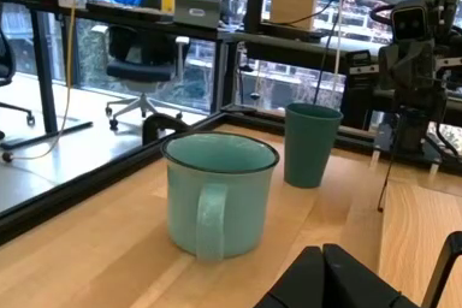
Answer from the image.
Do we move right or left to line up with the teal mug at pixel (219, 196)?
Measured against the claw, the teal mug at pixel (219, 196) lies left.
Given the gripper's current pointing direction, how far ahead of the fingertips is the teal mug at pixel (219, 196)? Round it.
The forward distance from the fingertips along the approach axis to the teal mug at pixel (219, 196) is 21cm.
